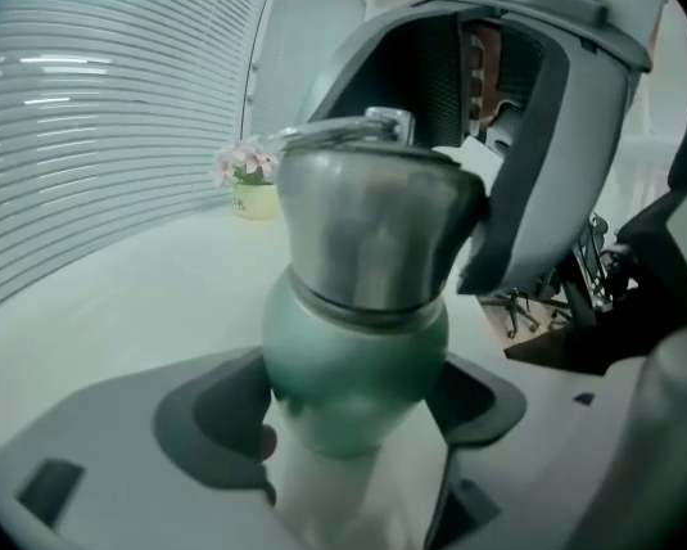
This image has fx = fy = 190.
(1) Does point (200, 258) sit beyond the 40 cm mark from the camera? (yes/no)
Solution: No.
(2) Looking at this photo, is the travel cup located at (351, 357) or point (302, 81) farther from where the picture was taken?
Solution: point (302, 81)
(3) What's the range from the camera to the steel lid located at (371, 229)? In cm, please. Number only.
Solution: 4.1
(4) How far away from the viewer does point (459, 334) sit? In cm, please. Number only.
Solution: 19.0
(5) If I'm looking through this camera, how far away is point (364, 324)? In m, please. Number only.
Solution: 0.052
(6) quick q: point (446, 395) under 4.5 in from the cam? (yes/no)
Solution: Yes.
